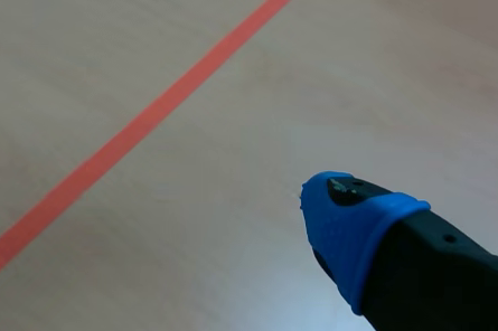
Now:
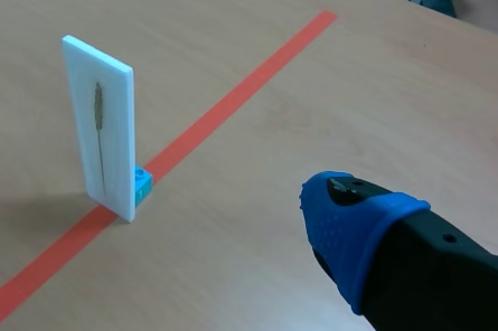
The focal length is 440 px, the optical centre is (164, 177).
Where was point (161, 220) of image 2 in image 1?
[141, 182]
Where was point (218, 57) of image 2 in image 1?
[199, 16]
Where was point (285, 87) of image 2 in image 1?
[268, 45]
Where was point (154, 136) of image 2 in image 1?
[134, 98]
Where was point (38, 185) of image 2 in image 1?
[15, 151]
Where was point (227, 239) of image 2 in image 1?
[209, 199]
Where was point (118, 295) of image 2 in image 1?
[98, 258]
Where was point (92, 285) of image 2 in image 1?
[71, 249]
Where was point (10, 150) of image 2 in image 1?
out of view
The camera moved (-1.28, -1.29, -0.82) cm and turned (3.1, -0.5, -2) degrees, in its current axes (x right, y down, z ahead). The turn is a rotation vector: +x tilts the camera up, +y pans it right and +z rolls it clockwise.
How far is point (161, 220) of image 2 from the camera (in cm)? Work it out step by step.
Match in image 1: (141, 182)
Lens distortion: small
Corrected for the turn = (141, 182) rotated by (-3.1, 0.5, 2) degrees = (144, 205)
Shift in x = 144 − 161 = -17 px
Pixels from centre = 144 − 164 = -20 px
Depth = (focal length × move right − pixels from centre × move ahead) ÷ shift = (440 × (-1.28) − (-20) × (-0.82)) ÷ (-17) = (-563.2 − 16.4) ÷ (-17) = -579.6 ÷ (-17) = 34.1 cm
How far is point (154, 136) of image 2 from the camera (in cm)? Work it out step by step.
Match in image 1: (134, 98)
Lens distortion: small
Corrected for the turn = (134, 98) rotated by (-3.1, 0.5, 2) degrees = (140, 121)
Shift in y = 121 − 136 = -15 px
Pixels from centre = 121 − 177 = -56 px
Depth = (focal length × move down − pixels from centre × move ahead) ÷ shift = (440 × (-1.29) − (-56) × (-0.82)) ÷ (-15) = (-567.6 − 45.92) ÷ (-15) = -613.52 ÷ (-15) = 40.9 cm
